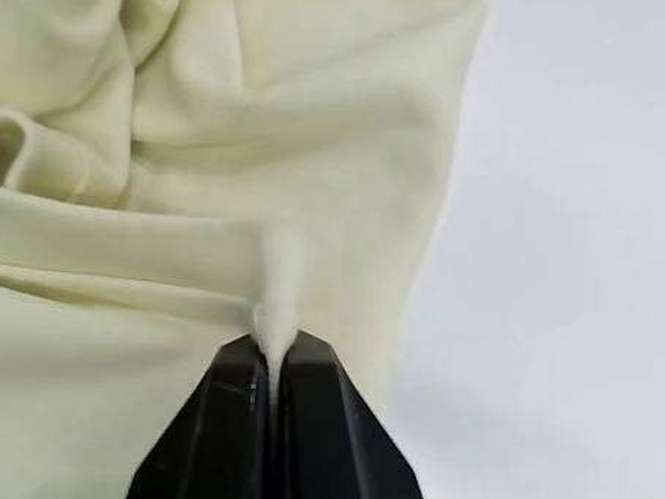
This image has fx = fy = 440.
Point column 252, row 232 is at a depth of 4 inches.
Seen from the camera, point column 191, row 207 lies at a depth of 4 inches.
The camera sees point column 173, row 313 at a depth of 4 inches.
